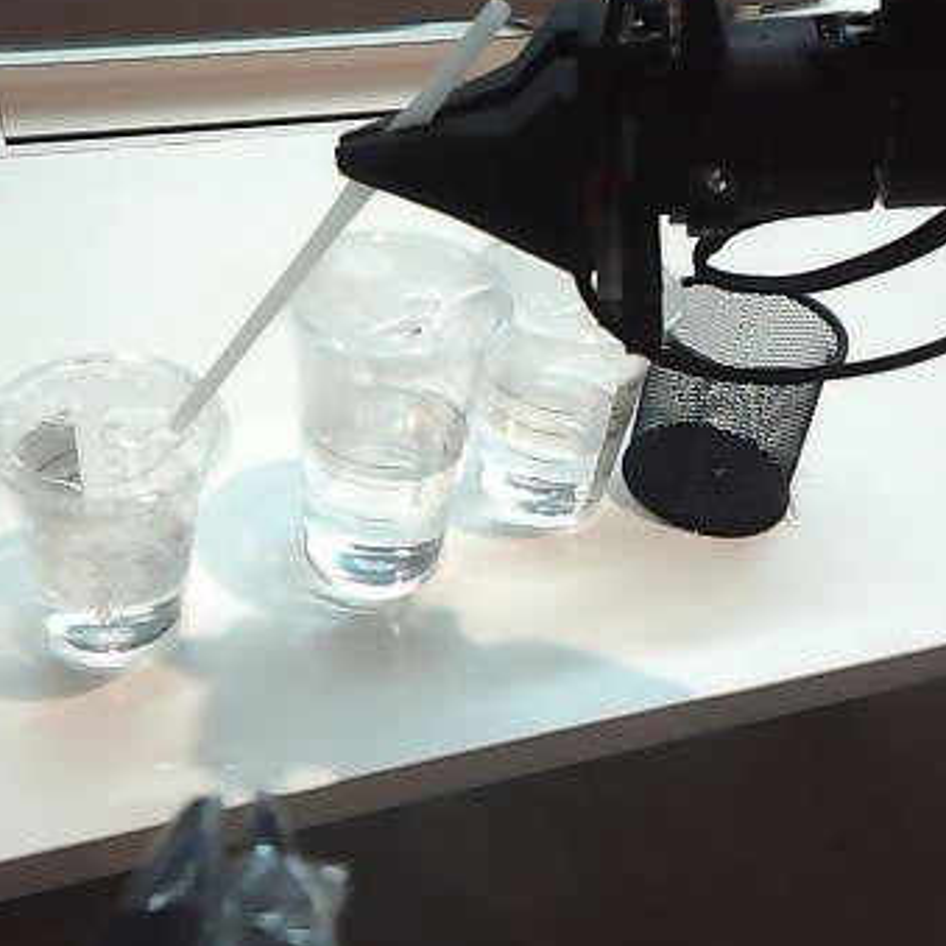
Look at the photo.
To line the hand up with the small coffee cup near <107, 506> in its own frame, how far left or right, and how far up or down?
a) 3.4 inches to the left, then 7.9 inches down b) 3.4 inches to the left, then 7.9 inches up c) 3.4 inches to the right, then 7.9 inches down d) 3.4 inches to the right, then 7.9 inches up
a
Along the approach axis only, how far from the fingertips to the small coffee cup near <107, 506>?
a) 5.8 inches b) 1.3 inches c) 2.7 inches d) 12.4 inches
d
